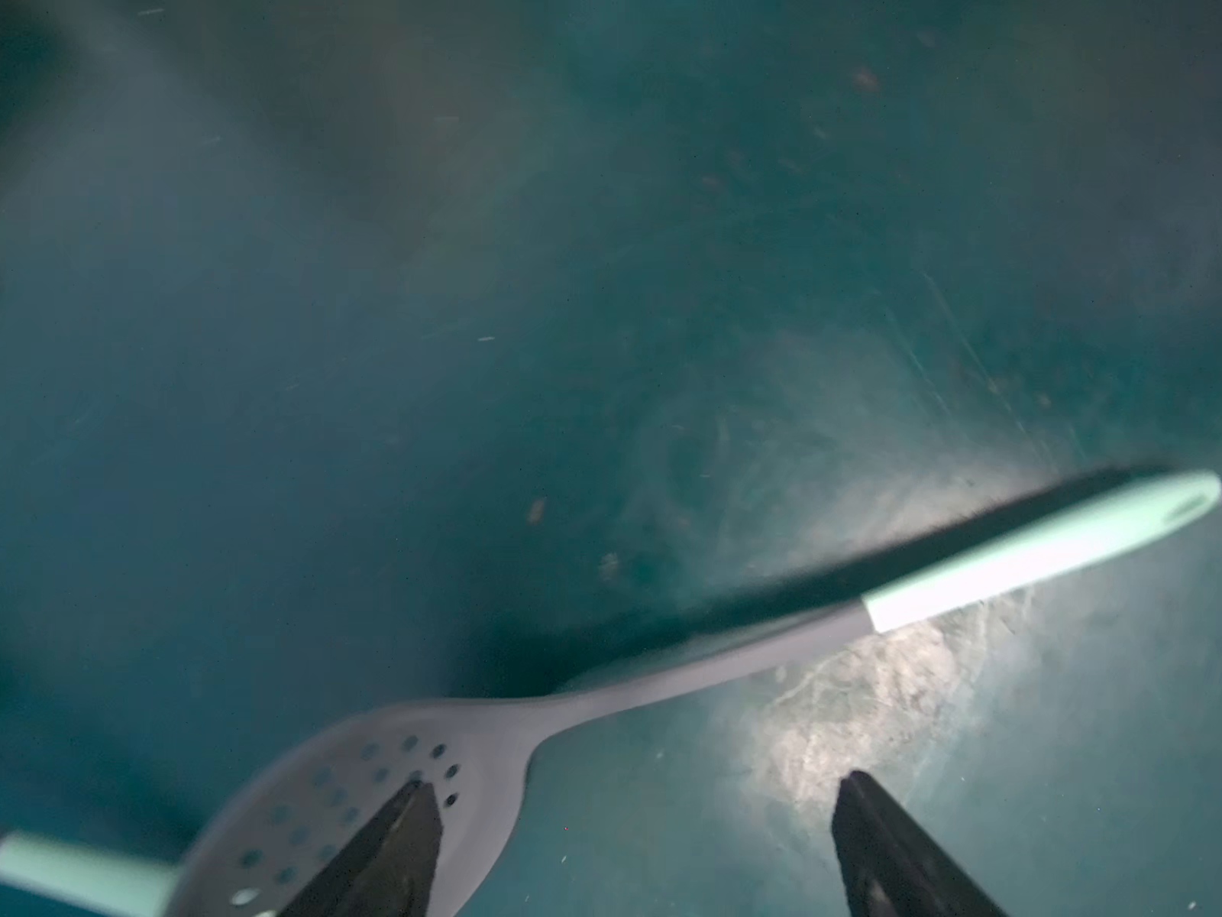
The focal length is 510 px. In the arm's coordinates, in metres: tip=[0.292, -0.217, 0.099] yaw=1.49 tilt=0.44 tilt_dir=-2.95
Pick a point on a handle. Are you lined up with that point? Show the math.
Handle: pixel (1142, 510)
Spot straight below the gripper: (663, 638)
Error right in the picture ≈ 0.153 m
Error up in the picture ≈ 0.043 m
Picture right, in the arm's axes = (cos(yaw), sin(yaw)) = (cos(1.49), sin(1.49)) = (0.081, 0.997)
Picture up, in the arm's axes = (-sin(yaw), cos(yaw)) = (-0.997, 0.081)
Move = error right × picture right + error up × picture up = 0.153 × (0.081, 0.997) + 0.043 × (-0.997, 0.081) = (-0.030, 0.156) m
Target = tip + move = (0.292, -0.217) + (-0.030, 0.156) = (0.262, -0.061) m
Distance to move = √((-0.030)² + 0.156²) = 0.159 m
Lined up (within 0.02 m)? 0.159 ≥ 0.02, so no
